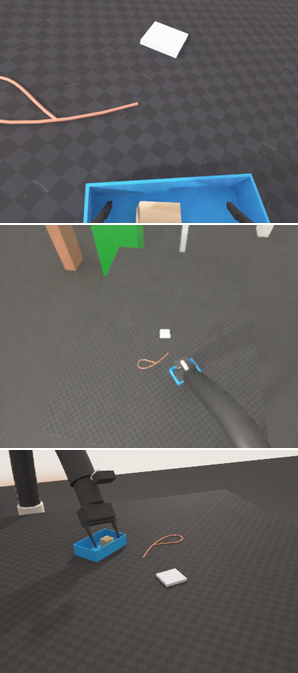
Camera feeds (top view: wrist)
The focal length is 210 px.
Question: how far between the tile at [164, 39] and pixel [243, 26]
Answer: ~15.8 cm

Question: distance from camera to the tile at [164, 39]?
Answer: ~27.9 cm

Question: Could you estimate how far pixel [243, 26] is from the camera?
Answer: ~34.4 cm

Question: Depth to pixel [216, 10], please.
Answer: ~36.1 cm

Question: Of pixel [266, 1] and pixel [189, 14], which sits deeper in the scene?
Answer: Pixel [266, 1]

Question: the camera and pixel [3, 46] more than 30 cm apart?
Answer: No

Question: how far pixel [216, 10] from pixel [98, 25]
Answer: ~21.1 cm

